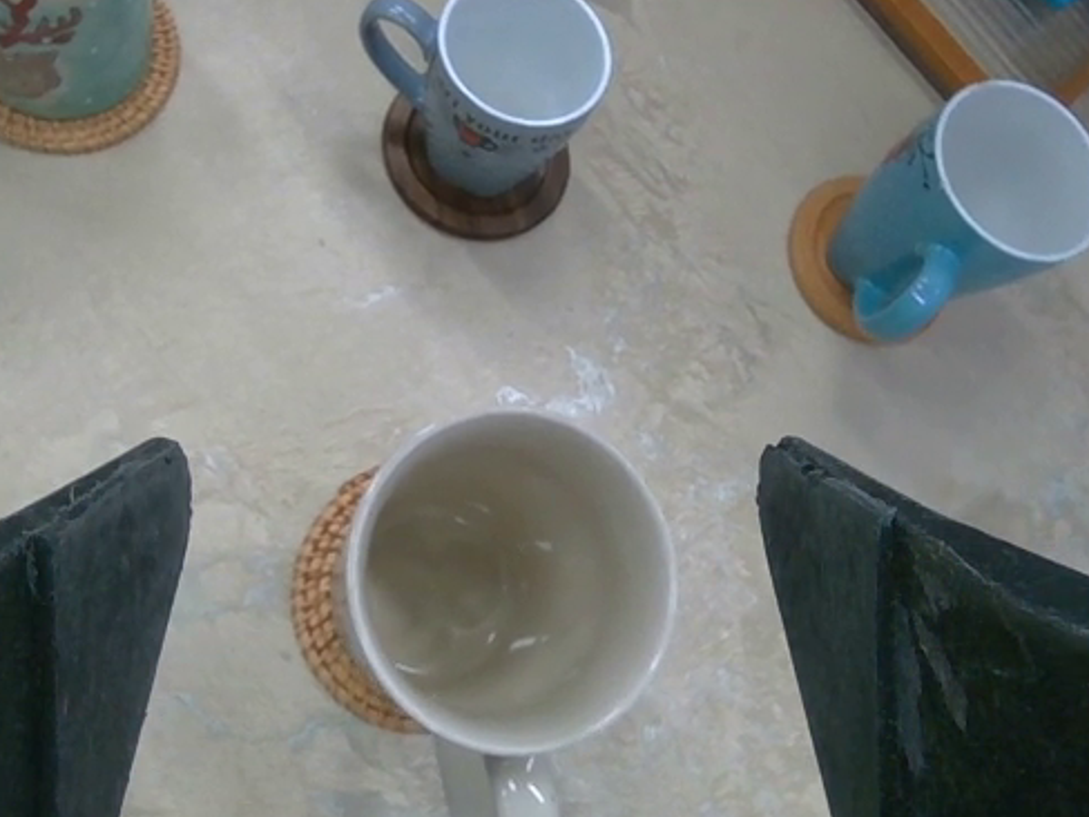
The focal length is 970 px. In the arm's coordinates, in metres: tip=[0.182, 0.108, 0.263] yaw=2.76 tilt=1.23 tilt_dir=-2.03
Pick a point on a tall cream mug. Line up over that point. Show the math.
Tall cream mug: pixel (509, 570)
Spot straight below the gripper: (343, 595)
Offset right in the picture ≈ 0.063 m
Offset up in the picture ≈ 0.010 m
Picture right, in the arm's axes = (cos(yaw), sin(yaw)) = (cos(2.76), sin(2.76)) = (-0.928, 0.372)
Picture up, in the arm's axes = (-sin(yaw), cos(yaw)) = (-0.372, -0.928)
Move = offset right × picture right + offset up × picture up = 0.063 × (-0.928, 0.372) + 0.010 × (-0.372, -0.928) = (-0.062, 0.014) m
New position = tip + move = (0.182, 0.108) + (-0.062, 0.014) = (0.120, 0.122) m
Length of the move = √((-0.062)² + 0.014²) = 0.064 m
Lined up before moving (within 0.02 m)? 0.064 ≥ 0.02, so no
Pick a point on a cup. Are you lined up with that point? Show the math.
Cup: pixel (509, 83)
Spot straight below the gripper: (343, 595)
Offset right in the picture ≈ 0.051 m
Offset up in the picture ≈ 0.192 m
Picture right, in the arm's axes = (cos(yaw), sin(yaw)) = (cos(2.76), sin(2.76)) = (-0.928, 0.372)
Picture up, in the arm's axes = (-sin(yaw), cos(yaw)) = (-0.372, -0.928)
Move = offset right × picture right + offset up × picture up = 0.051 × (-0.928, 0.372) + 0.192 × (-0.372, -0.928) = (-0.119, -0.159) m
New position = tip + move = (0.182, 0.108) + (-0.119, -0.159) = (0.063, -0.051) m
Length of the move = √((-0.119)² + (-0.159)²) = 0.199 m
Lined up (within 0.02 m)? 0.199 ≥ 0.02, so no
